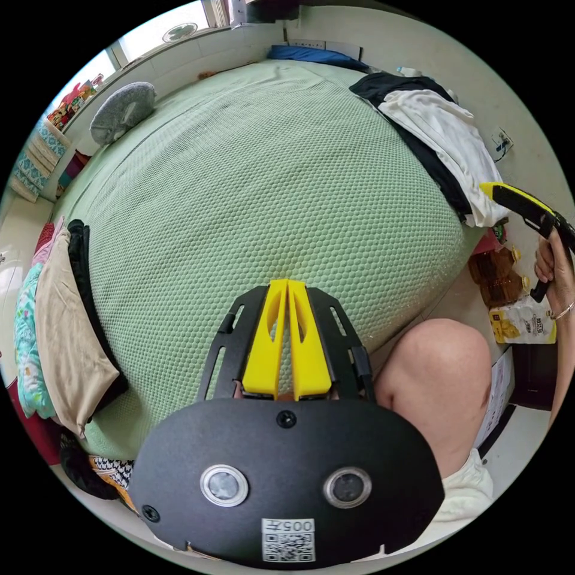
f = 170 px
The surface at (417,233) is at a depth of 16.4 centimeters.
